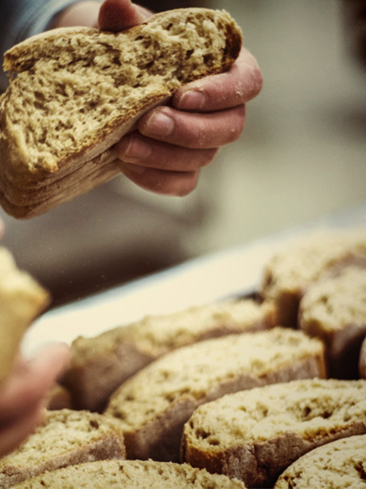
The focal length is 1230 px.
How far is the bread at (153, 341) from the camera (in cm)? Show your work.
Endpoints: (69, 400), (269, 303)
Physical size: about 12.3 cm
Size in pixels = sqrt((269 - 69)^2 + (400 - 303)^2) = 222 px
Distance = focal length * physical size / size in pixels = 1230 * 12.3 / 222 = 68.1 cm
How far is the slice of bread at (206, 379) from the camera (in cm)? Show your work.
Endpoints: (126, 452), (322, 341)
Physical size: about 11.9 cm
Size in pixels = sqrt((322 - 126)^2 + (452 - 341)^2) = 225 px
Distance = focal length * physical size / size in pixels = 1230 * 11.9 / 225 = 65.1 cm
